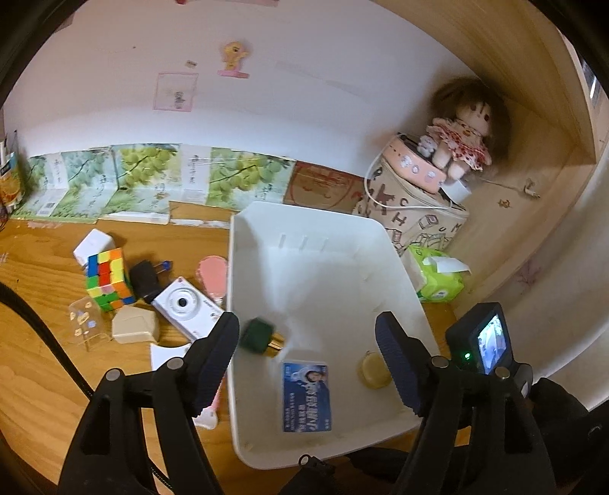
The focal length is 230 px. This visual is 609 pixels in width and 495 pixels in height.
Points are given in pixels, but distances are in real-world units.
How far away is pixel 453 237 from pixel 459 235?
0.62 inches

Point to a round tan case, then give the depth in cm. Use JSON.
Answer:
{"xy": [373, 369], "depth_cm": 27.4}

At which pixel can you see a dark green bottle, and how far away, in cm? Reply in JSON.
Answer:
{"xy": [258, 335], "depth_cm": 24.5}

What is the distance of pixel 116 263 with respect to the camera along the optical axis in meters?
0.215

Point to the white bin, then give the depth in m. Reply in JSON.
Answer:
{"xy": [324, 213], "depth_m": 0.333}

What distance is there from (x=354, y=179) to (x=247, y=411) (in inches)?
17.47

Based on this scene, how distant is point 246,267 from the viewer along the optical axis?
0.338 metres

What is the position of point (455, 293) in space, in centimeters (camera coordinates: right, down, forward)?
(31.1, 8.1, 40.8)

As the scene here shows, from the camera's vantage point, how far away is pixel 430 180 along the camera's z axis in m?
0.350

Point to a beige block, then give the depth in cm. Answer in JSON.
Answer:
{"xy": [134, 325], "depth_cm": 20.7}

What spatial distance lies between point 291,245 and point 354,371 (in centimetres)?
21.2

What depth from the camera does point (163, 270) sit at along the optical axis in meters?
0.281

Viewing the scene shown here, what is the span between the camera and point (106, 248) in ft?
0.820

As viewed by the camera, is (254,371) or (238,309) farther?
(238,309)

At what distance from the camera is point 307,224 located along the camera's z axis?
13.57 inches

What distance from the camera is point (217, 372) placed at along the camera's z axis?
0.081 m

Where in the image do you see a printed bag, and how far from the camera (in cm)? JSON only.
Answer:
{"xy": [414, 217], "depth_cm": 36.9}

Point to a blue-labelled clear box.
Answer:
(306, 396)

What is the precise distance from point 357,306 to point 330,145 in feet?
0.944

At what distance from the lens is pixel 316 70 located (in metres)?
0.287

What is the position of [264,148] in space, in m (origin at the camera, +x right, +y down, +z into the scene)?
(-0.071, -0.187, 0.381)

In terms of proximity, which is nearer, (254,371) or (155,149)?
(254,371)

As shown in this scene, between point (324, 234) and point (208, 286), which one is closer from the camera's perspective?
point (208, 286)
